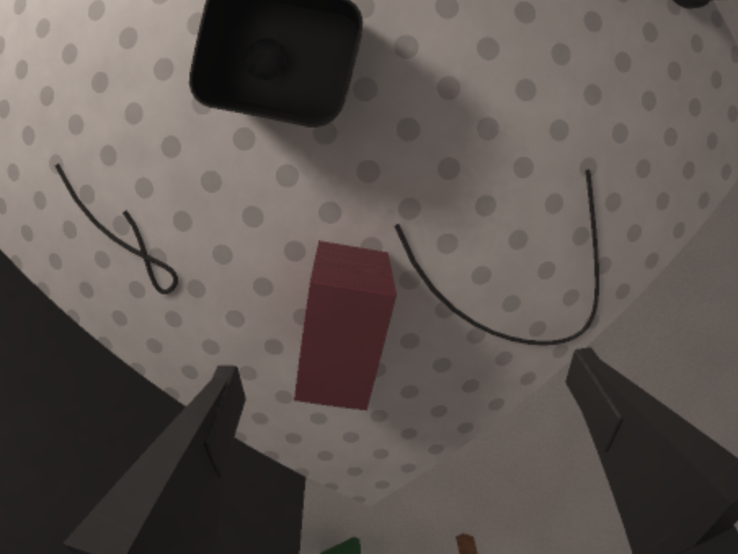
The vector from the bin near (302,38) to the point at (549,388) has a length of 154 cm.
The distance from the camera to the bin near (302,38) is 35 cm.
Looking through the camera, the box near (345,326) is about 38 cm away.
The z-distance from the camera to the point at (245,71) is 36 cm.
